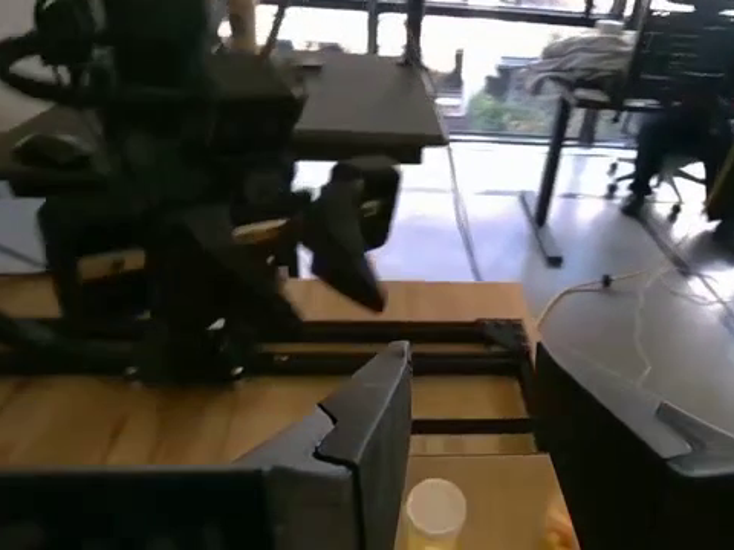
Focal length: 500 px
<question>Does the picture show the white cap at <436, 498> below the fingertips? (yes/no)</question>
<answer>yes</answer>
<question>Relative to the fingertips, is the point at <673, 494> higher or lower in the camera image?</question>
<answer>lower</answer>
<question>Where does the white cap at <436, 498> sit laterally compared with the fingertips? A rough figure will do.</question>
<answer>10 millimeters to the left</answer>
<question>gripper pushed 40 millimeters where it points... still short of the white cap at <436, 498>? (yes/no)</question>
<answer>yes</answer>
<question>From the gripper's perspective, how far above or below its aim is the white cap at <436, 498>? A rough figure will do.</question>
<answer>118 millimeters down</answer>
